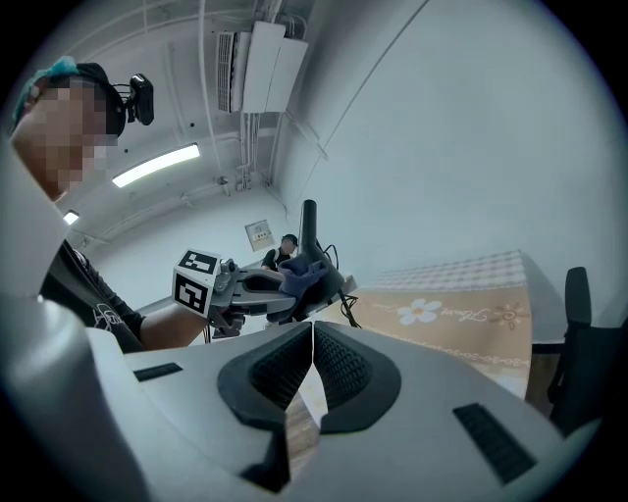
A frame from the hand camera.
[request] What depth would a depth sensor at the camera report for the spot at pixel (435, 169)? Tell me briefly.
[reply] Maybe 0.65 m.
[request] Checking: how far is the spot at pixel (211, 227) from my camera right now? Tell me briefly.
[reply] 2.48 m, roughly.
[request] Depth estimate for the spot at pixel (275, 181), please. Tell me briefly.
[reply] 2.97 m from the camera.
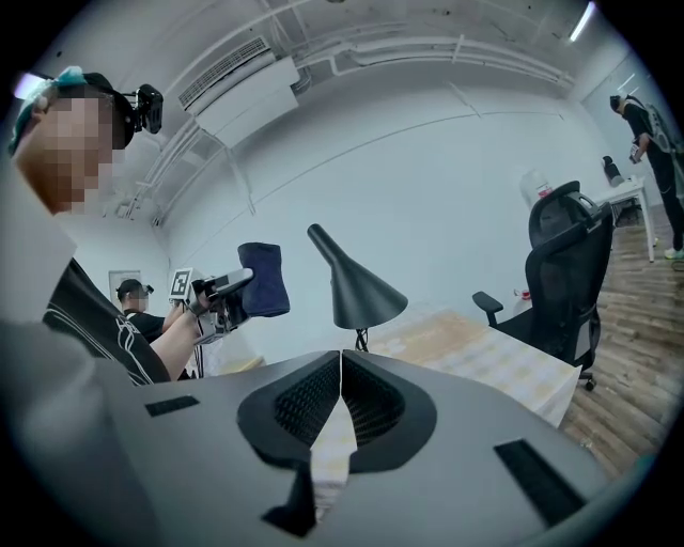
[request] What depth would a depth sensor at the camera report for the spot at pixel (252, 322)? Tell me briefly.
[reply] Maybe 1.42 m.
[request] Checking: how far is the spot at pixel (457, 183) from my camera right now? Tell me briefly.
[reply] 1.07 m, roughly.
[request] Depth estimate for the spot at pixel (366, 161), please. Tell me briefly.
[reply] 1.21 m from the camera.
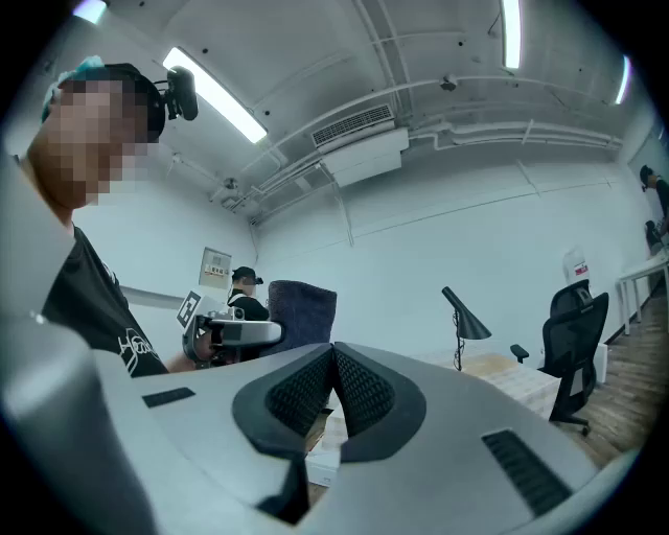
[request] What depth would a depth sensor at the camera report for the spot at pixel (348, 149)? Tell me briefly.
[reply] Maybe 1.49 m.
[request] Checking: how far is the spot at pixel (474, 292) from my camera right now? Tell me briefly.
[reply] 1.22 m, roughly.
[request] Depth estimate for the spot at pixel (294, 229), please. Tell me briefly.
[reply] 2.44 m from the camera.
